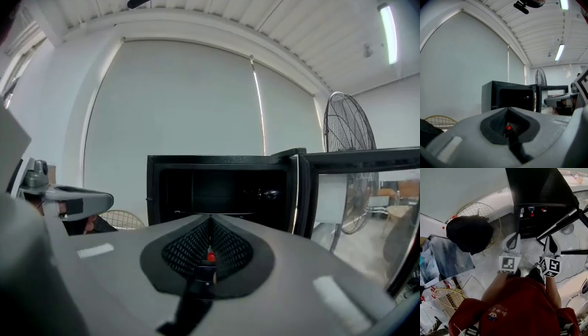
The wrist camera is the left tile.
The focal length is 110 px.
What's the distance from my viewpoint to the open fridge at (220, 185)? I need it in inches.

Approximately 22.0 in.

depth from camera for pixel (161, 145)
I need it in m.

Approximately 0.844 m.

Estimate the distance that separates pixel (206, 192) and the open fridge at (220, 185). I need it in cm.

Approximately 8.0 cm.

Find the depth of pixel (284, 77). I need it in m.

Approximately 1.290 m.

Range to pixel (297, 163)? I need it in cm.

Approximately 20.5 cm.

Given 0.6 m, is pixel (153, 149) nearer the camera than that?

No.

